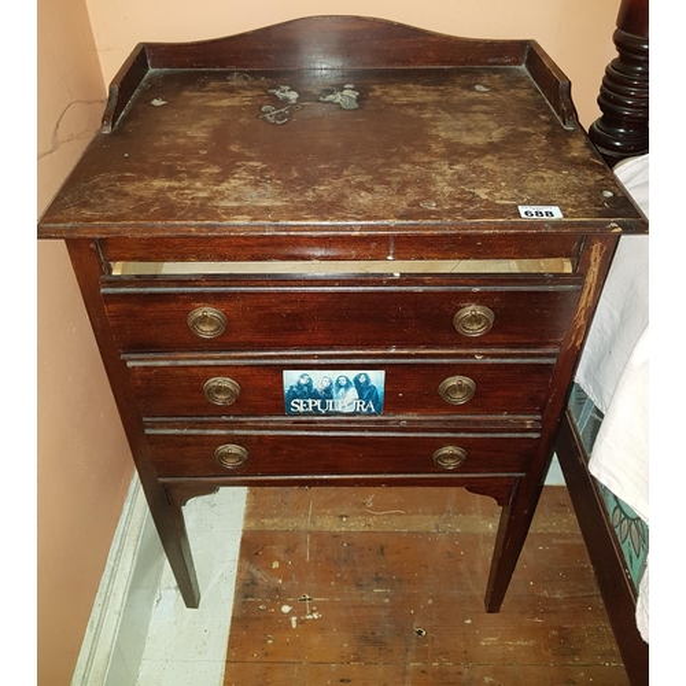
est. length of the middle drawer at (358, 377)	42.2 centimetres.
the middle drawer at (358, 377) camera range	98.9 centimetres.
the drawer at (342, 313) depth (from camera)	93.6 centimetres.
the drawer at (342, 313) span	44.4 centimetres.
